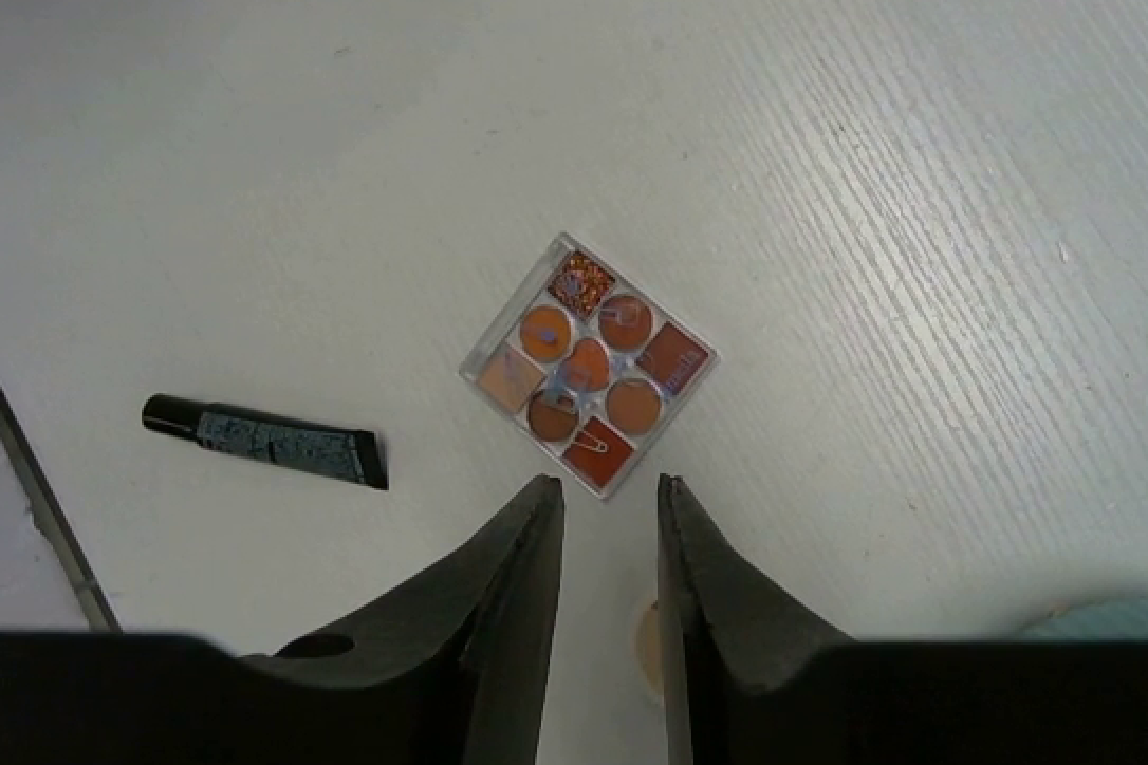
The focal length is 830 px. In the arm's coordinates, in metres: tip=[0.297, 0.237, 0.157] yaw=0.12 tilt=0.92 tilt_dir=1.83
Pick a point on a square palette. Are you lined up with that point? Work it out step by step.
Square palette: at (584, 360)
Going straight down, the gripper lands at: (699, 459)
Offset right in the picture ≈ -0.040 m
Offset up in the picture ≈ 0.034 m
Picture right, in the arm's axes = (cos(yaw), sin(yaw)) = (cos(0.12), sin(0.12)) = (0.993, 0.120)
Picture up, in the arm's axes = (-sin(yaw), cos(yaw)) = (-0.120, 0.993)
Move = offset right * picture right + offset up * picture up = -0.040 * (0.993, 0.120) + 0.034 * (-0.120, 0.993) = (-0.044, 0.029) m
Target = tip + move = (0.297, 0.237) + (-0.044, 0.029) = (0.253, 0.266) m
Distance to move = sqrt((-0.044)^2 + 0.029^2) = 0.053 m
Lined up (within 0.02 m)? 0.053 >= 0.02, so no
